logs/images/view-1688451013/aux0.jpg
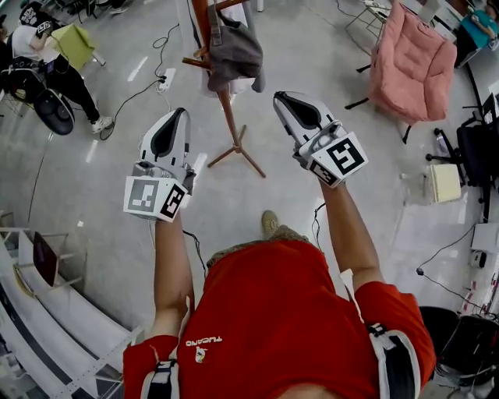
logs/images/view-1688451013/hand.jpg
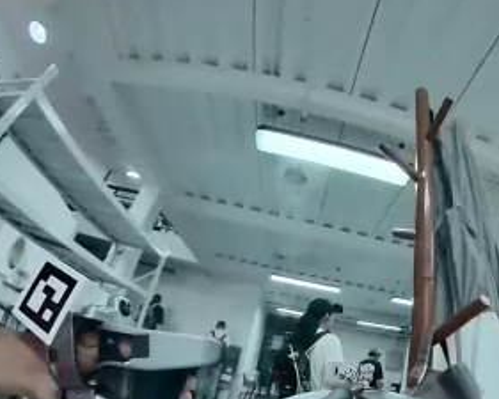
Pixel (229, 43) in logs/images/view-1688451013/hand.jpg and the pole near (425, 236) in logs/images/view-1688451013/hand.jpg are 2.08 metres apart.
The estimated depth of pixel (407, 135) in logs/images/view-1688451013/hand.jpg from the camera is 1.73 metres.
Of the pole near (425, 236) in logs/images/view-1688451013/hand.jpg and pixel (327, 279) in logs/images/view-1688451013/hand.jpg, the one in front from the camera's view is the pole near (425, 236) in logs/images/view-1688451013/hand.jpg.
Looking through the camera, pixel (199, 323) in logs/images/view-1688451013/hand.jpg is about 4.80 metres away.
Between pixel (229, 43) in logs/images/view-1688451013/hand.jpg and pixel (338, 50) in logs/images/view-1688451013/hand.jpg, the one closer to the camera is pixel (338, 50) in logs/images/view-1688451013/hand.jpg.
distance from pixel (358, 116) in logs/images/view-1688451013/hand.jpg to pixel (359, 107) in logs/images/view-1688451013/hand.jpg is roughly 0.07 metres
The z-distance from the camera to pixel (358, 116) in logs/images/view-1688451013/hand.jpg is 1.80 metres.
